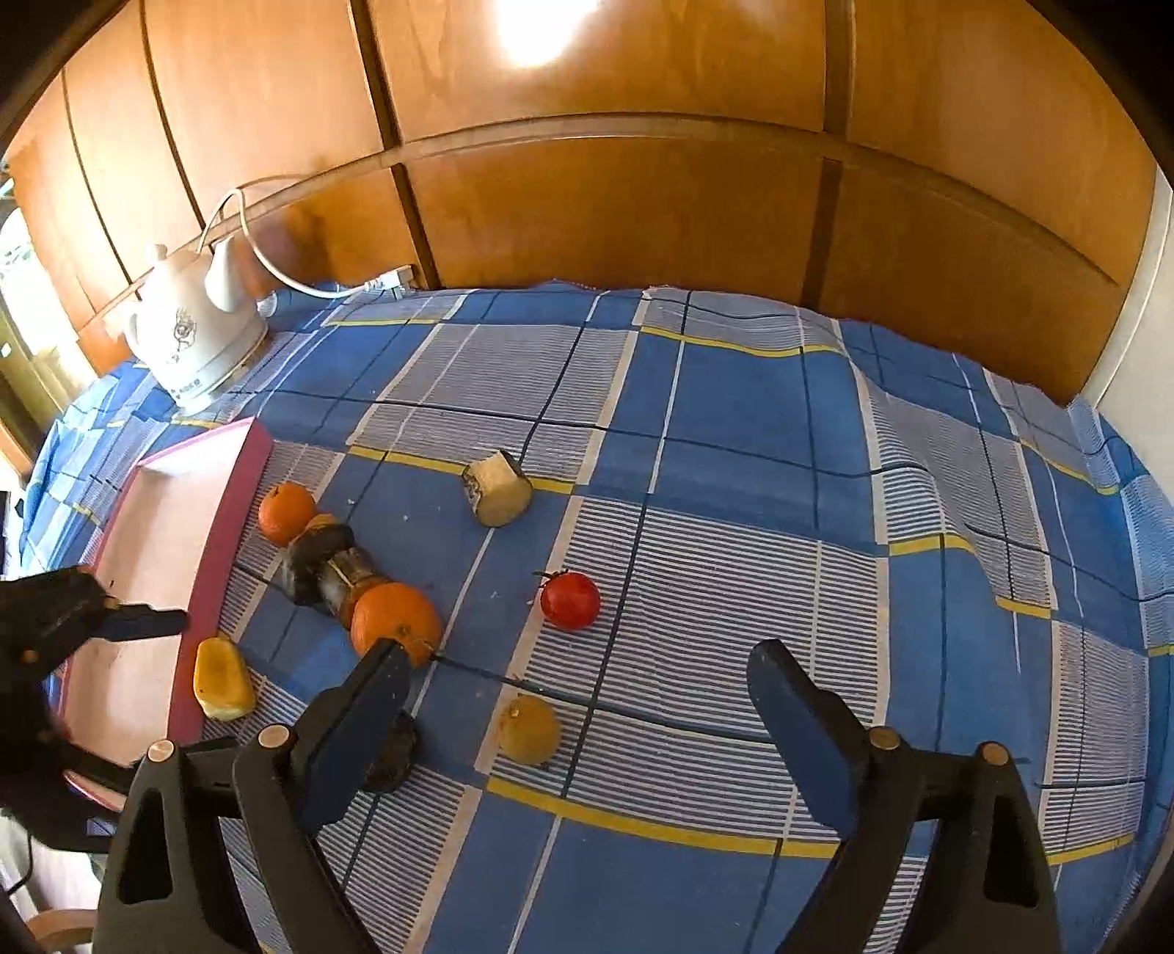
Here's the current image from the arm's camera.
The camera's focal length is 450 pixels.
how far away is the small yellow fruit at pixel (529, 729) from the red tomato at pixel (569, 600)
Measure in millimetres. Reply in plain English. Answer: I'd say 58 mm.
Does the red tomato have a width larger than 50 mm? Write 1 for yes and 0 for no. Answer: 0
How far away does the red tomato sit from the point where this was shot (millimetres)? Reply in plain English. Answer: Estimated at 193 mm.
